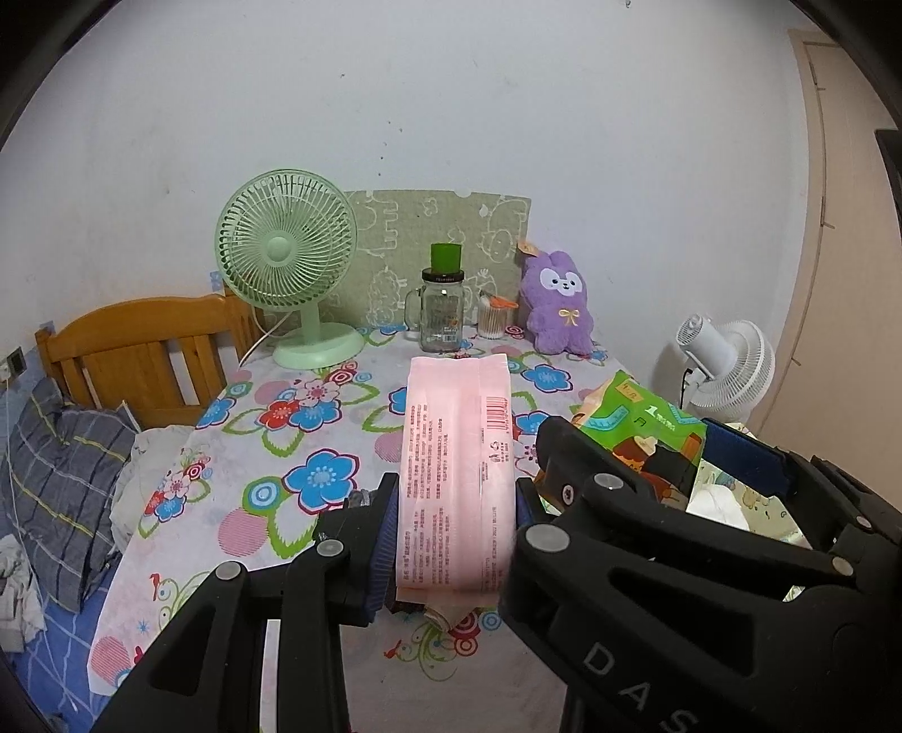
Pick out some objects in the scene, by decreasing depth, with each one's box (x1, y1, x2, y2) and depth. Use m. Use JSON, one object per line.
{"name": "cotton swab container", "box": [477, 291, 518, 339], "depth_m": 0.639}
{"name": "white fan", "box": [676, 313, 775, 422], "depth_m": 0.636}
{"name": "beige patterned board", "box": [320, 190, 530, 326], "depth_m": 0.614}
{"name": "purple plush toy", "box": [520, 245, 595, 355], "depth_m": 0.603}
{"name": "glass mason jar", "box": [405, 268, 465, 353], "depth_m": 0.573}
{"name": "green desk fan", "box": [215, 170, 364, 370], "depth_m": 0.387}

